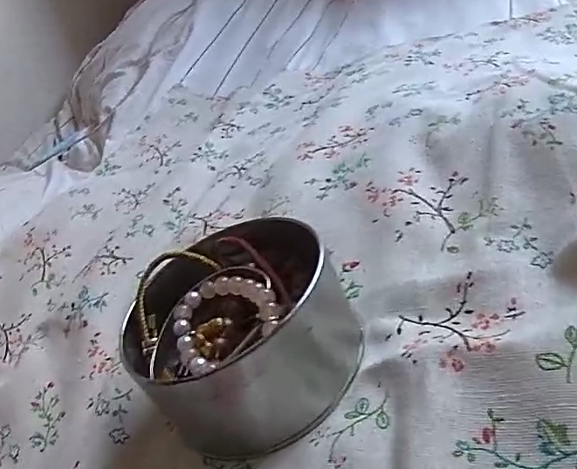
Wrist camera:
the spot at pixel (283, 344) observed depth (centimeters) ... 18.7
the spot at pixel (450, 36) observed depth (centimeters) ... 51.3
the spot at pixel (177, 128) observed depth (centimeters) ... 65.2
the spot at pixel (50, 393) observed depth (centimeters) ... 32.4
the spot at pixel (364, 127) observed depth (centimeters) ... 37.9
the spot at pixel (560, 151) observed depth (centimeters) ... 23.5
